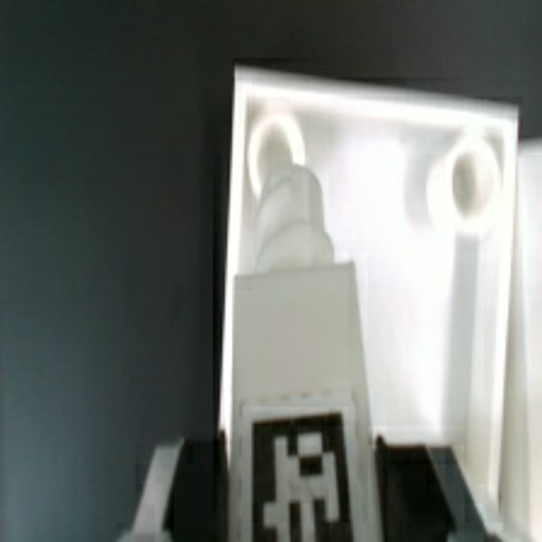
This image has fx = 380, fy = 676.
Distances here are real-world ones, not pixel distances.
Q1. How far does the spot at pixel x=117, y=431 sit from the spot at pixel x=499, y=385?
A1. 9.5 inches

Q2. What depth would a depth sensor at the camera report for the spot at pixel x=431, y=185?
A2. 9.6 inches

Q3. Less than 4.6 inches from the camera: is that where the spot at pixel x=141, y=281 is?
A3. No

